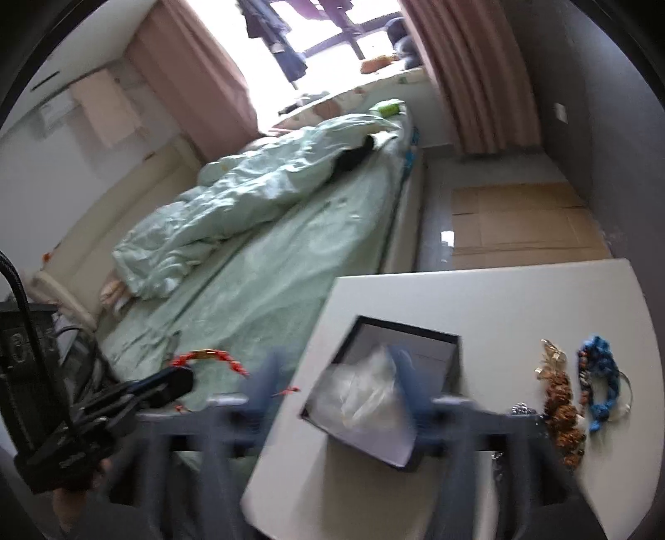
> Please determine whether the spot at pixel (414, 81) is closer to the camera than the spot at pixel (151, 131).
Yes
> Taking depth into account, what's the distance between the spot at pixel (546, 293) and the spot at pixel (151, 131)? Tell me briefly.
2799 millimetres
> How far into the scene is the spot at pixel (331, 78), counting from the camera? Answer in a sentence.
It's roughly 1845 millimetres from the lens.
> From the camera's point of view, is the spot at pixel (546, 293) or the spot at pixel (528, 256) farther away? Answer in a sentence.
My answer is the spot at pixel (528, 256).
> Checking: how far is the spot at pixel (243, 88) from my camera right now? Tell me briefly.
Close to 1345 millimetres.
